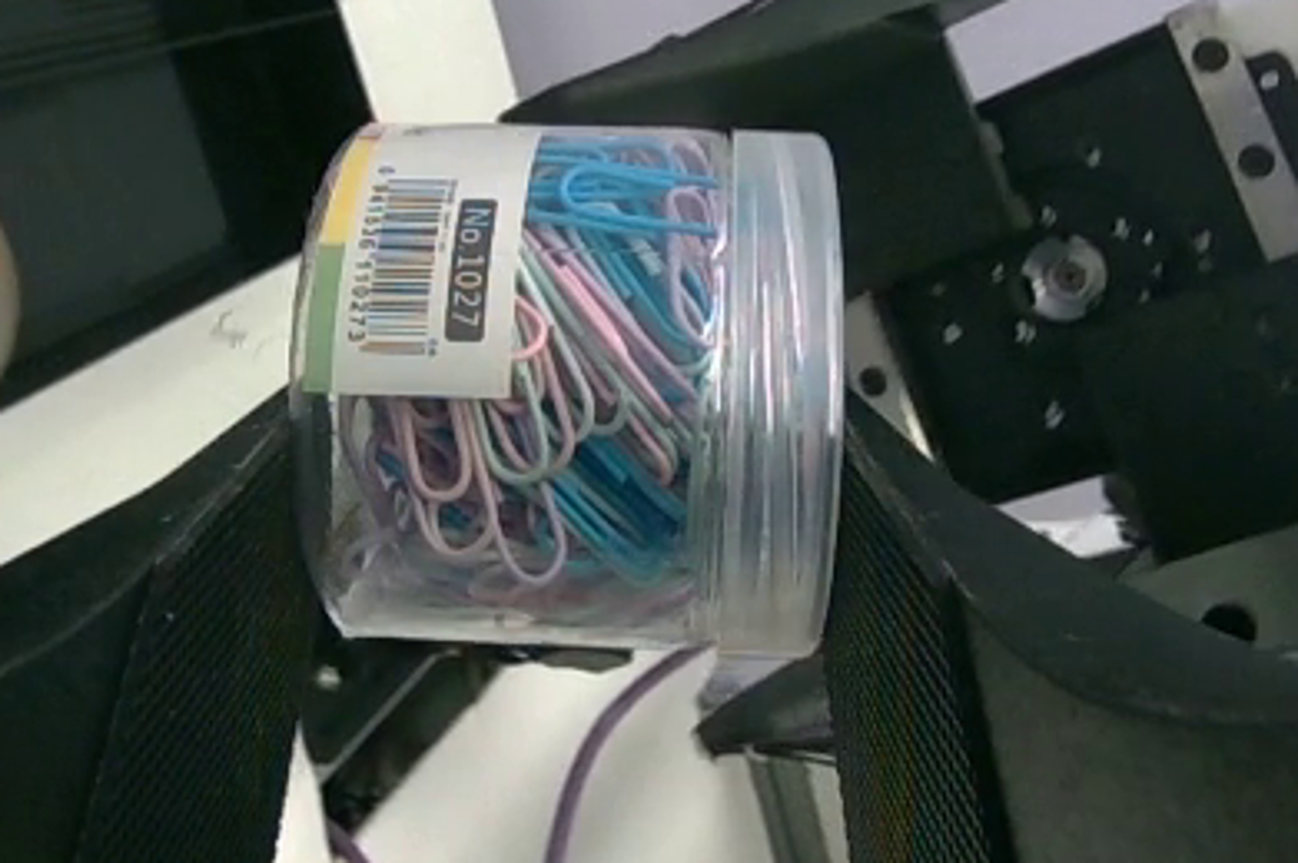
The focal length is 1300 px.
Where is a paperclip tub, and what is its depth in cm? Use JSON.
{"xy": [566, 356], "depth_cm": 12.7}
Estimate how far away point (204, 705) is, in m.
0.10
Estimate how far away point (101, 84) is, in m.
0.48
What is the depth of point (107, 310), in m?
0.47
